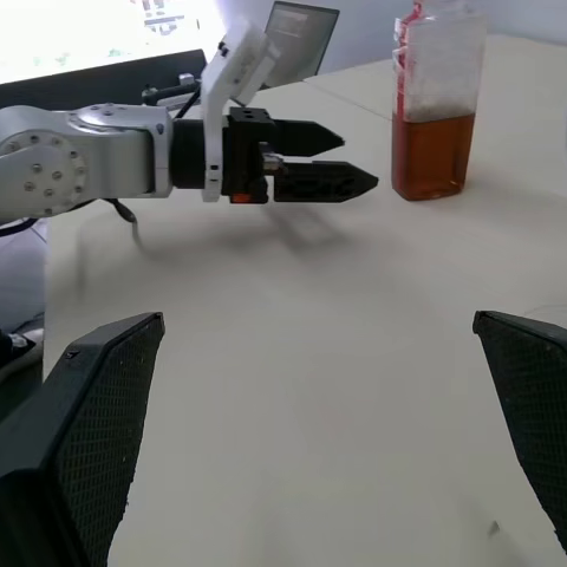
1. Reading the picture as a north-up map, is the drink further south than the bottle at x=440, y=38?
yes
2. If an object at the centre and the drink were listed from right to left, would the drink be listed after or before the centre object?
before
